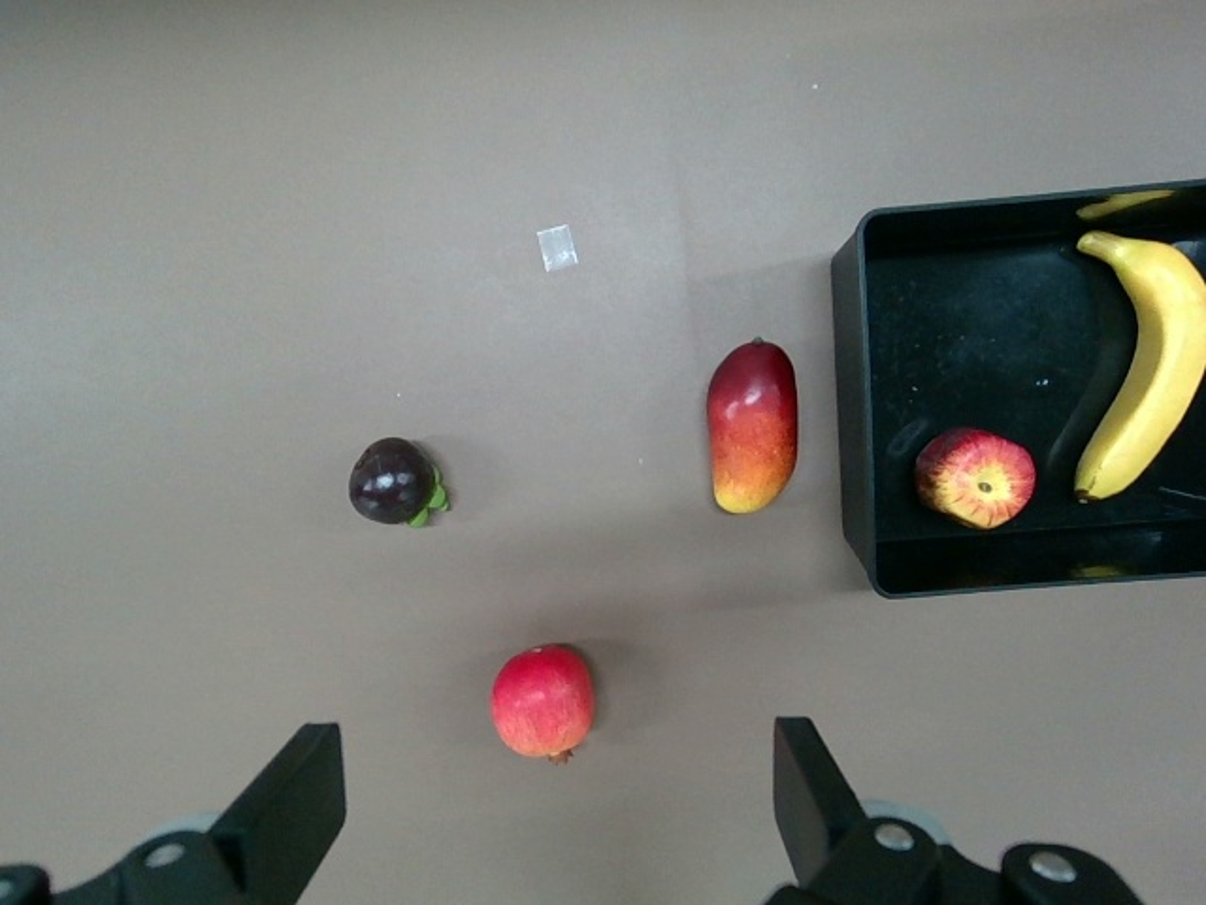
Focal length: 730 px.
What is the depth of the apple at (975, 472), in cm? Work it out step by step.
Actual span ≈ 6.3 cm
Edge pixels: (953, 519), (995, 434)
Span in pixels = √((995 − 953)² + (519 − 434)²) = 95 px
Distance = focal length × actual span / span in pixels = 730 × 6.3 / 95 = 48.4 cm
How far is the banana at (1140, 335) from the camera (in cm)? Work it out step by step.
Actual span ≈ 16.3 cm
Edge pixels: (1139, 476), (1141, 240)
Span in pixels = √((1141 − 1139)² + (476 − 240)²) = 236 px
Distance = focal length × actual span / span in pixels = 730 × 16.3 / 236 = 50.4 cm
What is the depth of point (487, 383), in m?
0.548
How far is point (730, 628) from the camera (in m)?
0.569
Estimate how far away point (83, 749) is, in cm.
60.7
